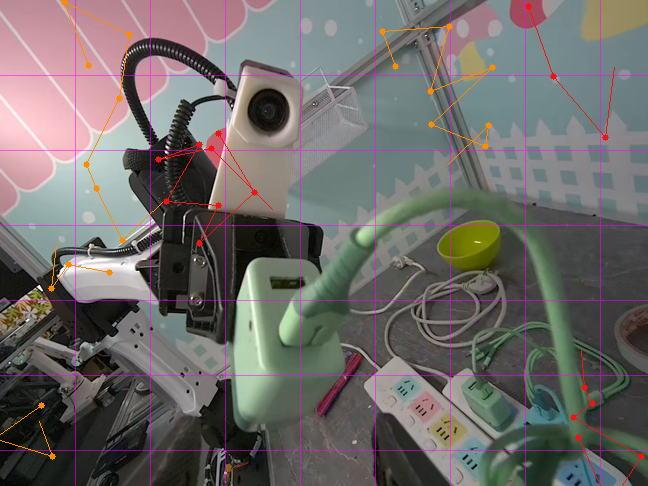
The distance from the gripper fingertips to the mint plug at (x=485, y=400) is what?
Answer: It's 349 mm.
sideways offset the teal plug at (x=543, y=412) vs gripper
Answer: Should be 252 mm right.
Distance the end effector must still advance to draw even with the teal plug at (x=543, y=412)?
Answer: Roughly 150 mm.
